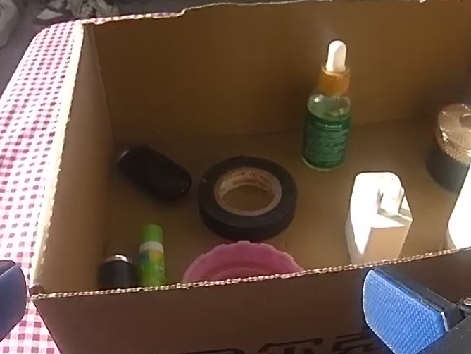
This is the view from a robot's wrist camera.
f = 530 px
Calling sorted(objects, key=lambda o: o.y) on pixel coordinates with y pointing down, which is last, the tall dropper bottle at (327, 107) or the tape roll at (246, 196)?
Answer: The tape roll.
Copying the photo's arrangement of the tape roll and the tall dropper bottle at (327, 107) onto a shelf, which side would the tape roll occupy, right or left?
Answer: Left.
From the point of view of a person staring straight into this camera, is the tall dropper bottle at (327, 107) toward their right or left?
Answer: Left.
